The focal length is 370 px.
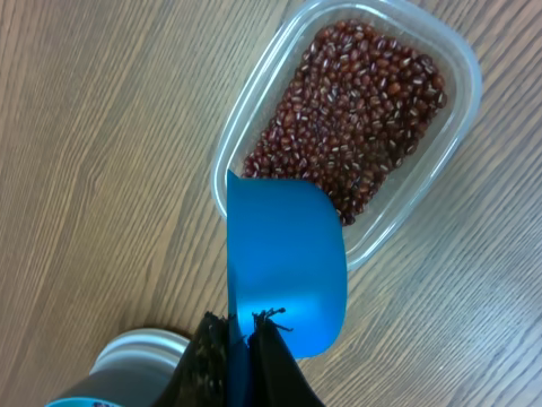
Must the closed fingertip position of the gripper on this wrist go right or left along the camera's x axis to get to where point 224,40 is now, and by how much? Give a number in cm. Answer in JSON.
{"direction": "left", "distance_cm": 3.0}

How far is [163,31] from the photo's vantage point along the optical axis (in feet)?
0.941

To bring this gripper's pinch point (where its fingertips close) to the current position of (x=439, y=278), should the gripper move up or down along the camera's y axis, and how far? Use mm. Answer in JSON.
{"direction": "down", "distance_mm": 24}

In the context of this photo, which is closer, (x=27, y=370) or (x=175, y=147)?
(x=175, y=147)

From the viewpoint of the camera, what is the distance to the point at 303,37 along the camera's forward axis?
0.218m

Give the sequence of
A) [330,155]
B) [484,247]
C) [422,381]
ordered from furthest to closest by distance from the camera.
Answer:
1. [422,381]
2. [484,247]
3. [330,155]

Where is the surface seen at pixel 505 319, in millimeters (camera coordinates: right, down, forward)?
(180, 89, 292)

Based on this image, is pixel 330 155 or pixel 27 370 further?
pixel 27 370

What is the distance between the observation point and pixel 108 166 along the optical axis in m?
0.325

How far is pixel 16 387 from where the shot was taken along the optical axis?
1.373 feet

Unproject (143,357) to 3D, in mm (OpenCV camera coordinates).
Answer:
(-113, 136, 317)

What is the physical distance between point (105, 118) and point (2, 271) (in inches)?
8.71

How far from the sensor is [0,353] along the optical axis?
411mm

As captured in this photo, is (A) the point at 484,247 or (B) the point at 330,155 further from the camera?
(A) the point at 484,247

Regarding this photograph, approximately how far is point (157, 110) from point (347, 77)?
160 mm

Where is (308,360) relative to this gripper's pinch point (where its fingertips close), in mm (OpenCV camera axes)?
(40, 107, 238)

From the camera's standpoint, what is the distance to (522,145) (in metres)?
0.261

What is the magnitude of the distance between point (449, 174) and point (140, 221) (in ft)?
0.854

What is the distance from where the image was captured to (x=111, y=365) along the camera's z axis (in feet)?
1.034

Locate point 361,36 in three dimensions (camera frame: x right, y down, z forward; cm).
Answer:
(5.4, -9.9, 22.0)

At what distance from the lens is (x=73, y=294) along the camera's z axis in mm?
368

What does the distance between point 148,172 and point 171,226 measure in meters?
0.053

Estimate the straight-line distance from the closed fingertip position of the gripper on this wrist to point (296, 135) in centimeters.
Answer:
18.7

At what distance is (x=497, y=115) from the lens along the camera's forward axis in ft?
0.851

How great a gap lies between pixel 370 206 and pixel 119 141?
0.220m

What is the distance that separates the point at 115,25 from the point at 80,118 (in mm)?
87

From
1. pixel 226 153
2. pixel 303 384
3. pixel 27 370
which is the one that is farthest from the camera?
pixel 27 370
